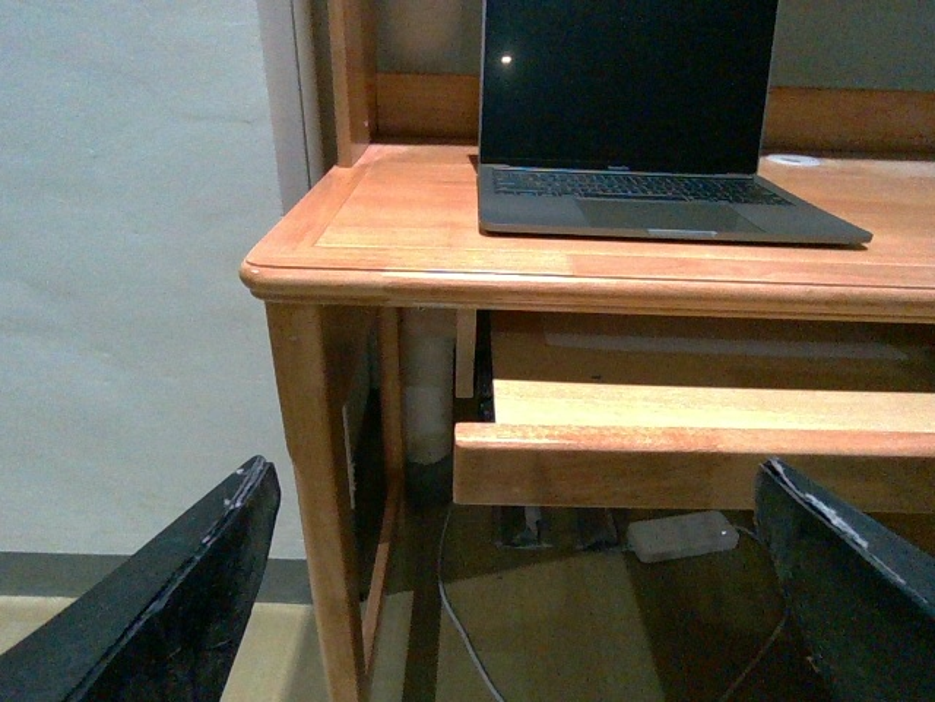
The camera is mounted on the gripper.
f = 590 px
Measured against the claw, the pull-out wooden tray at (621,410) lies right.
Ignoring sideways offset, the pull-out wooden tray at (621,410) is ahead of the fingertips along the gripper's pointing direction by 24 cm.
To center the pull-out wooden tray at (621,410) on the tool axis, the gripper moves 9 cm to the right and 15 cm down.
